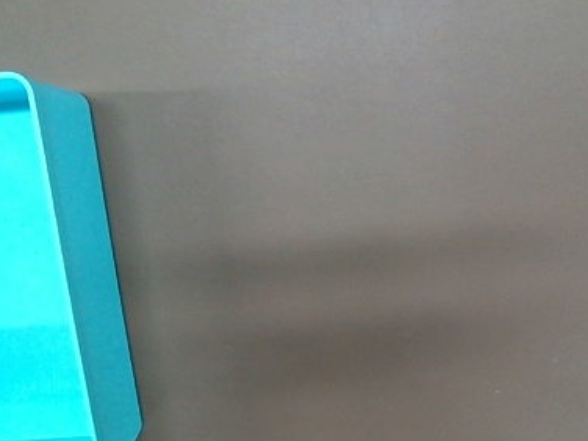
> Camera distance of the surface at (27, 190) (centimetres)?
52.7 centimetres
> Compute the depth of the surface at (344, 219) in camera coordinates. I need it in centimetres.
50.3 centimetres
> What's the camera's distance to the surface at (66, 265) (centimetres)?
43.3 centimetres
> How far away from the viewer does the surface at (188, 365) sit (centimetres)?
54.1 centimetres
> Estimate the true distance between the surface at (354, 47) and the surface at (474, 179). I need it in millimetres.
143 millimetres
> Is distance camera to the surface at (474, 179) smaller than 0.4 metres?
no
